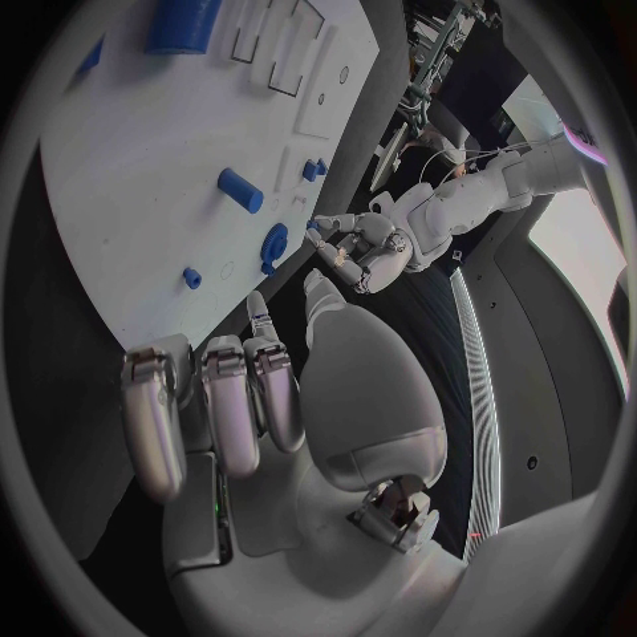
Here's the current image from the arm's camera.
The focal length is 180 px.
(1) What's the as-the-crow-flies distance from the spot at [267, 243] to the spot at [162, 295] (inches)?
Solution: 6.6 in
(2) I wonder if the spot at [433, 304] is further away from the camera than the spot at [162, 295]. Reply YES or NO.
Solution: YES
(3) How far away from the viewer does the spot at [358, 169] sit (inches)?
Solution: 20.7 in
